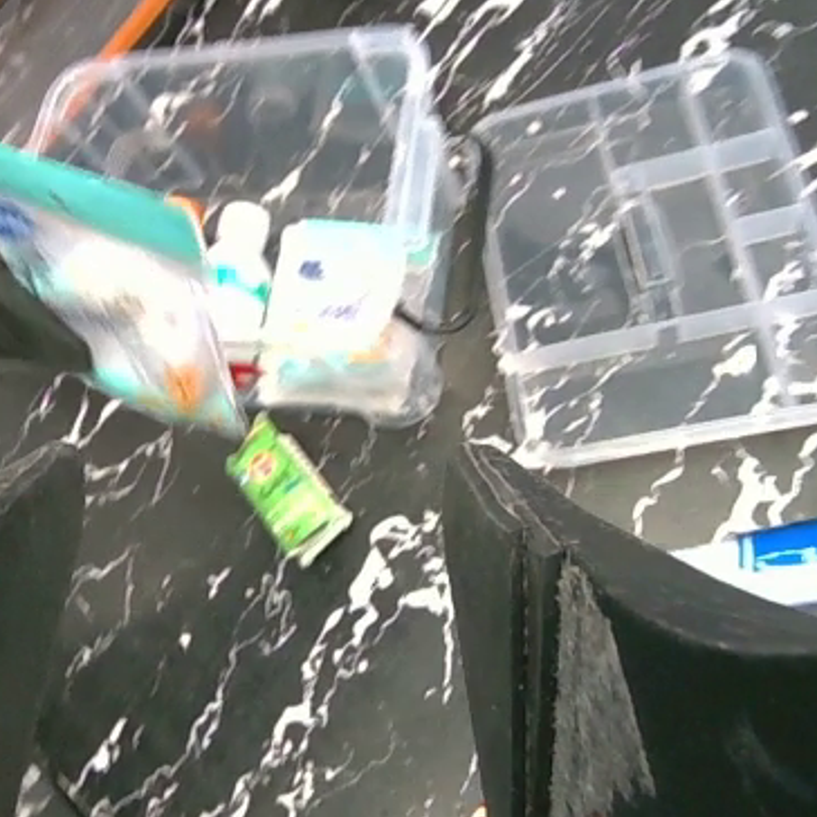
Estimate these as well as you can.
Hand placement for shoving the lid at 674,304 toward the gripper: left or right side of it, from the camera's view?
right

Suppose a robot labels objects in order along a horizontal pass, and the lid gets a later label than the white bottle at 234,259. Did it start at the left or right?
left

